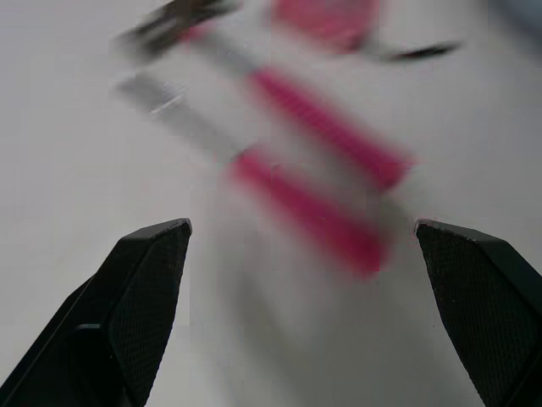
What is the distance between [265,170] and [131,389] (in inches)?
4.91

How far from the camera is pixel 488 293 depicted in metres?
0.068

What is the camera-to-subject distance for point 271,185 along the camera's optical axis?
16.9 centimetres

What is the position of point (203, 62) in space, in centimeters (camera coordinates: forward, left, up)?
(20.0, 4.2, 8.6)

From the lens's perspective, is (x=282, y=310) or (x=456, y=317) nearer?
(x=456, y=317)

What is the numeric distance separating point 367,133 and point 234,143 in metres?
0.073

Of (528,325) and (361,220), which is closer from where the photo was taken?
(528,325)

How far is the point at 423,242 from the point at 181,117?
5.63 inches

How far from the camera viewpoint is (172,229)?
8.7cm

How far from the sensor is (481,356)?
0.229ft

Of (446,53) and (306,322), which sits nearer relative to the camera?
(306,322)

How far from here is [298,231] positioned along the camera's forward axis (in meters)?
0.161

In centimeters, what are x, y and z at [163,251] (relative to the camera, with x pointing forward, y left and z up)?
(8.0, 2.6, -1.1)

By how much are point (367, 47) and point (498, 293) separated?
18.4 cm

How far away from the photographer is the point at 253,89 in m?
0.193

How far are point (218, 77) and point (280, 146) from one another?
6.0 cm

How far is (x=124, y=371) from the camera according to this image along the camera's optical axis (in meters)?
0.060

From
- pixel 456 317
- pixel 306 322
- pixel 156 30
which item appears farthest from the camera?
pixel 156 30

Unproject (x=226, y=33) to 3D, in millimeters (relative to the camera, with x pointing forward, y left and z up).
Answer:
(209, 30, 108)

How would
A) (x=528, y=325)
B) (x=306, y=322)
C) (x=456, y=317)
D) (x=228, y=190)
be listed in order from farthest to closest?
(x=228, y=190), (x=306, y=322), (x=456, y=317), (x=528, y=325)

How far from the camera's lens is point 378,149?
17.6cm

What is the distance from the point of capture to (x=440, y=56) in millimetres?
205
